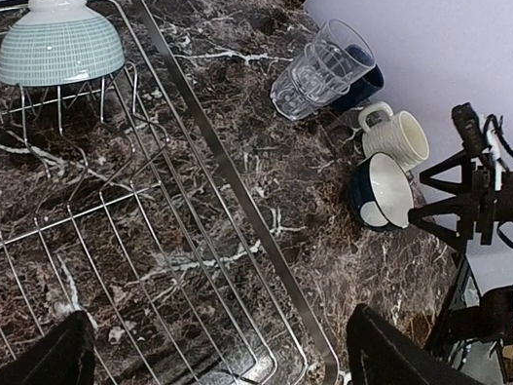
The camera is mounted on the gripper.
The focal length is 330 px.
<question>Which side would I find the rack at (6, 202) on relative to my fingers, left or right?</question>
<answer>left</answer>
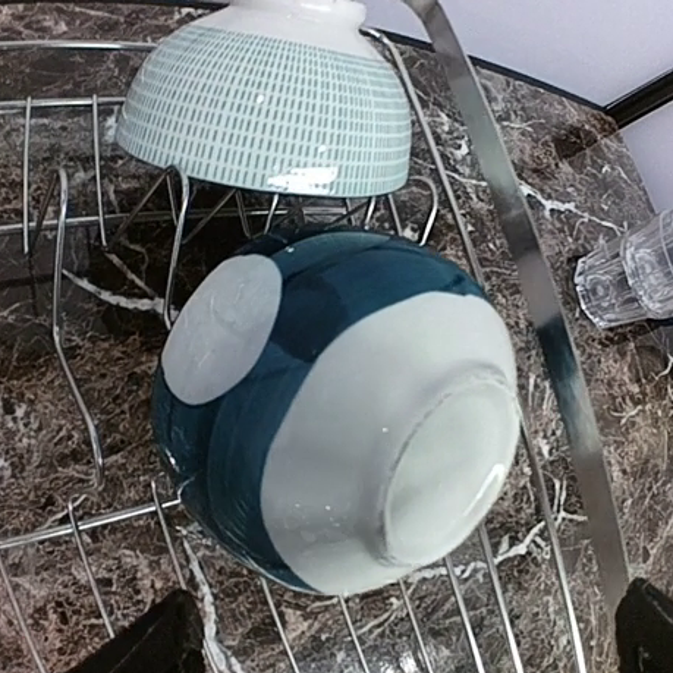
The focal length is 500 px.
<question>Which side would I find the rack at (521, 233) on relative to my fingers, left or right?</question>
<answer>right</answer>
